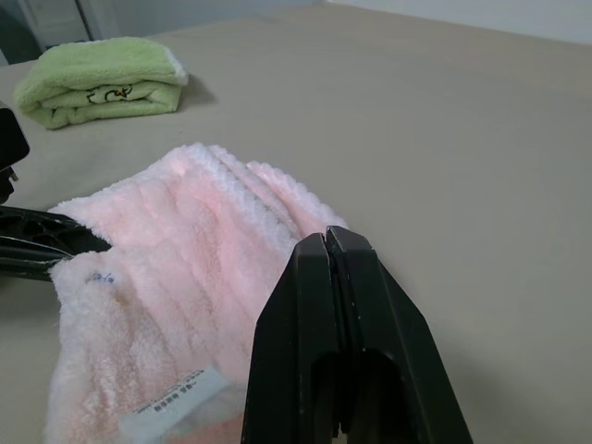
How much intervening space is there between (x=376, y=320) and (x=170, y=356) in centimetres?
7.7

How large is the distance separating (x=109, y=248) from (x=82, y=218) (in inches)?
0.93

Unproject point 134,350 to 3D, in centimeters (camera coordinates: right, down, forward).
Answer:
(-4.8, 3.9, 11.0)

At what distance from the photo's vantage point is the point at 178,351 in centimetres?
11.5

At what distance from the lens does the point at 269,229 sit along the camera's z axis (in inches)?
5.53

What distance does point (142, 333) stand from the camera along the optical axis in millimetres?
117

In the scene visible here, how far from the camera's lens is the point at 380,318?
6.2cm

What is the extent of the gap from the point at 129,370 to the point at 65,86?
0.352m

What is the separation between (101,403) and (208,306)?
0.146ft

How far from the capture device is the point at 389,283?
0.071m

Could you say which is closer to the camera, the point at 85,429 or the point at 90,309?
the point at 85,429

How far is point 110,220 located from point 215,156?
61 mm

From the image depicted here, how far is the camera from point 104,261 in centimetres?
14.6

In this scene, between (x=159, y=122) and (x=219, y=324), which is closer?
(x=219, y=324)

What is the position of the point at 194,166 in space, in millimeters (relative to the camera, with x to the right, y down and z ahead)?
(-50, -28, 188)

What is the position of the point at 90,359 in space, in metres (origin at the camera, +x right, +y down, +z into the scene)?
(-0.058, 0.039, 0.103)

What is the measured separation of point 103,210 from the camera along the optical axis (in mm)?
169

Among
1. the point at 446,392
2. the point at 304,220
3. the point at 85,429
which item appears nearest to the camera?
the point at 446,392

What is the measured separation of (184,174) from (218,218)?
4.5 centimetres

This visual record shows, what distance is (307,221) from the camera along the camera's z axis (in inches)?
6.46

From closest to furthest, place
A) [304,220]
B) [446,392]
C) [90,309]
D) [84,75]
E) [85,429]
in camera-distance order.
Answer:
[446,392]
[85,429]
[90,309]
[304,220]
[84,75]

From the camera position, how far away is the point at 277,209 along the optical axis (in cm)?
15.7

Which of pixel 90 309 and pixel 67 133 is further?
pixel 67 133
